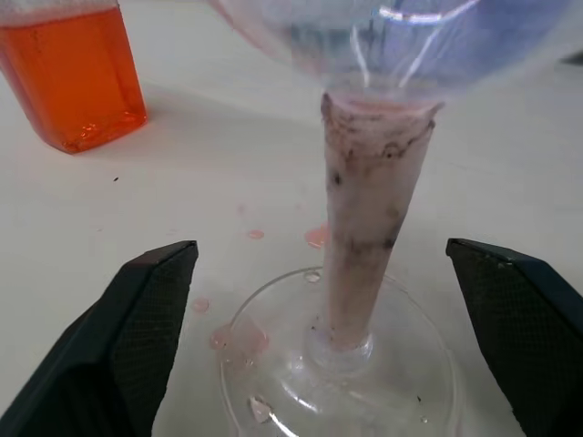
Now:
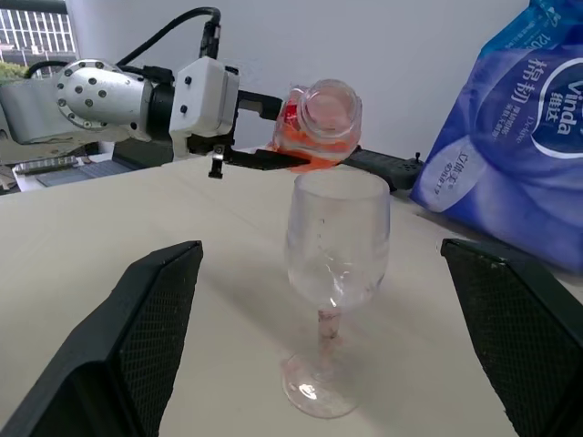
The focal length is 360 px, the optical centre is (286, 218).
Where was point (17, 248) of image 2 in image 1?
out of view
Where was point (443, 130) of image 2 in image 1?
out of view
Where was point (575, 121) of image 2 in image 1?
out of view
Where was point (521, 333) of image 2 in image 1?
on the gripper
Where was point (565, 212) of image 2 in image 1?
out of view
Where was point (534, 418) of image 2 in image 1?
on the gripper
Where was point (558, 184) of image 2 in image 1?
out of view
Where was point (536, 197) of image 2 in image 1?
out of view
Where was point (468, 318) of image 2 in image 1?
on the gripper
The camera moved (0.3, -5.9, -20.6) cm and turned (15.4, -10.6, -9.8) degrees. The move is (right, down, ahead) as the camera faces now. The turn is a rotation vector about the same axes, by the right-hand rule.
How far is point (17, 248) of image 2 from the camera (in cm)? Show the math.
Same point in image 1: out of view, so can't triangulate
Depth by eye ≈ 44.5 cm
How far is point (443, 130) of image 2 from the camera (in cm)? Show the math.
Same point in image 1: out of view, so can't triangulate
Depth by eye ≈ 56.9 cm
